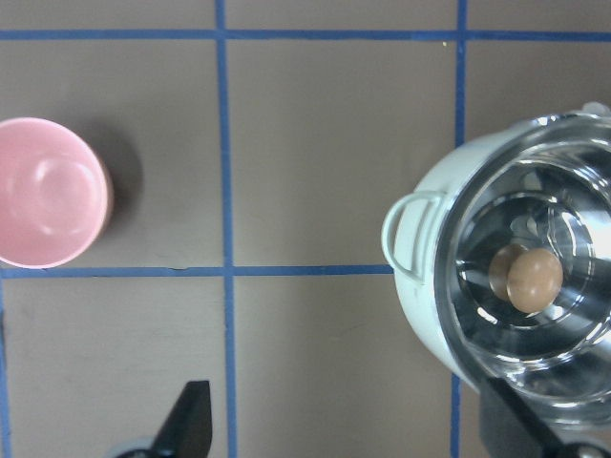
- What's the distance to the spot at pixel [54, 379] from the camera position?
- 46.3 centimetres
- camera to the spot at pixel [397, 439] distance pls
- 47.5 centimetres
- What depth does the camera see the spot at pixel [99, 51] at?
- 44.3 centimetres
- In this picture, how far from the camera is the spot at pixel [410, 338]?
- 46.9 centimetres
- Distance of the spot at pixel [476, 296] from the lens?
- 43.0 centimetres
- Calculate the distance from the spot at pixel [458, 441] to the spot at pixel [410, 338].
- 12.6 centimetres
